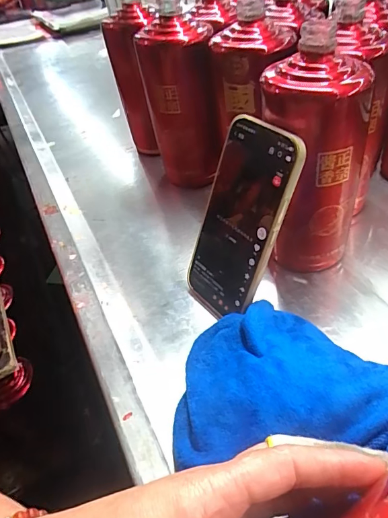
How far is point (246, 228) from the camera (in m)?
0.327
